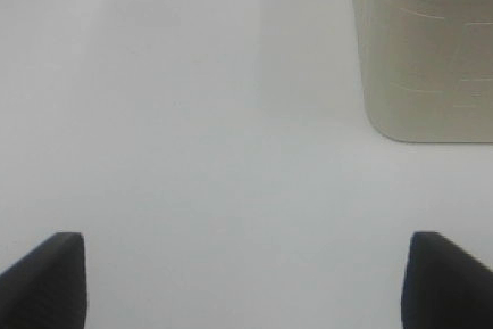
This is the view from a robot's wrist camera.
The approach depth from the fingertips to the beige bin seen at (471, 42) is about 245 mm.
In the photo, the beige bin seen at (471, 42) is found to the right of the gripper.
